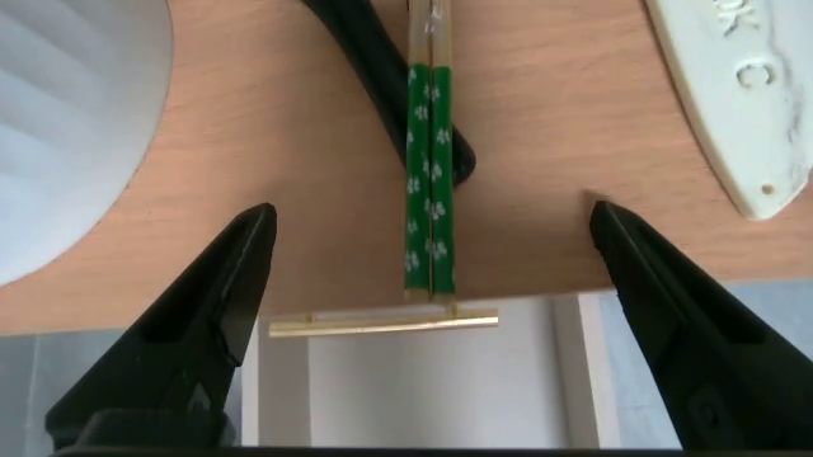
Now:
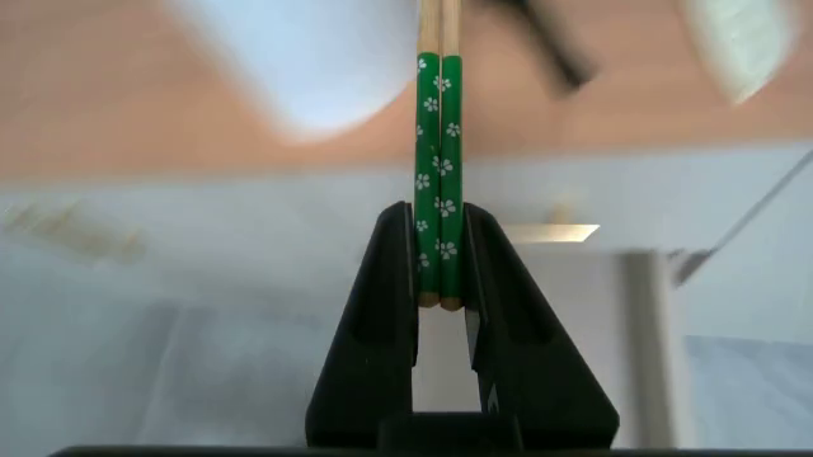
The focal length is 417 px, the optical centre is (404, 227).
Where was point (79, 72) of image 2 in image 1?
out of view
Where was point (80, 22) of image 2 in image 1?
out of view
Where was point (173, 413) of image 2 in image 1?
out of view
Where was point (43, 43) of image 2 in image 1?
out of view
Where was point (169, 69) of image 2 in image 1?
out of view
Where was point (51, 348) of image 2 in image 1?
out of view
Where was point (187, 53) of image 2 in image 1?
out of view
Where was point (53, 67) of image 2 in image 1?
out of view
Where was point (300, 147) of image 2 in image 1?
out of view
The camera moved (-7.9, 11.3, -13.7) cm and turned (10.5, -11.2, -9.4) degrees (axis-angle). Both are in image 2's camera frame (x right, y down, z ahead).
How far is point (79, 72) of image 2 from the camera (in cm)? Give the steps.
In image 1: out of view, so can't triangulate
Estimated depth ≈ 51.7 cm
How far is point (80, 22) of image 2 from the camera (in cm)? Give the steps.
In image 1: out of view, so can't triangulate
Estimated depth ≈ 59.0 cm
